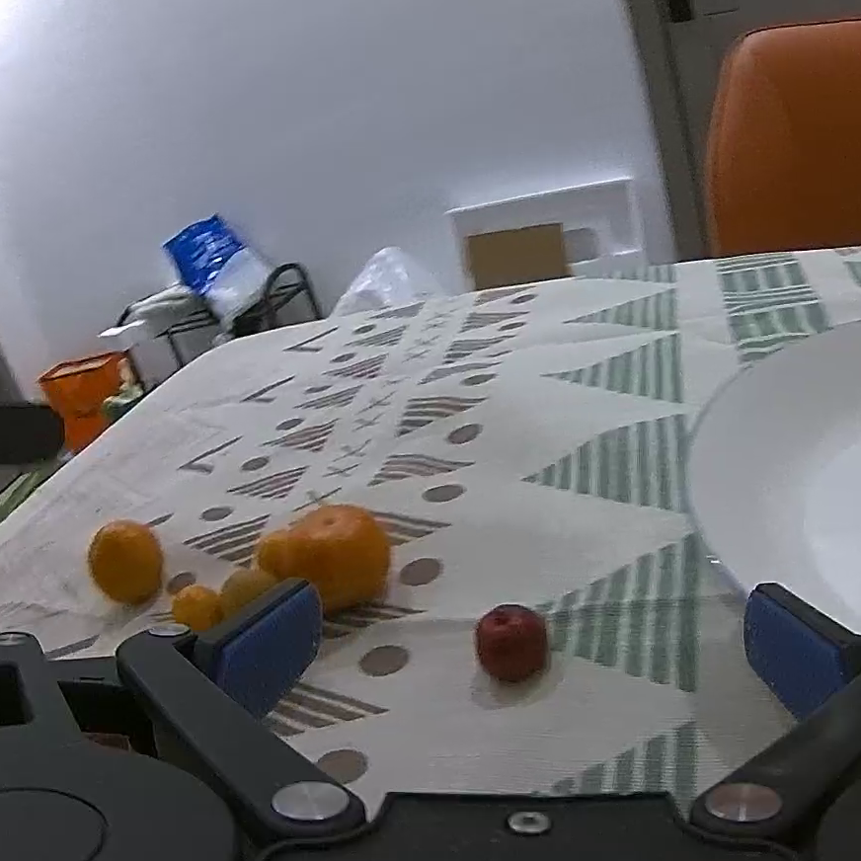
Q: Quick one: is the small red fruit seen at <509, 636> under 5 centimeters wide? Return a boolean.
A: true
Q: distance the white plate seen at <817, 453> and the small yellow fruit seen at <125, 552>
A rough figure will do.
A: approx. 31 centimeters
Q: Which has the larger depth value, the small red fruit seen at <509, 636> or the white plate seen at <817, 453>?
A: the white plate
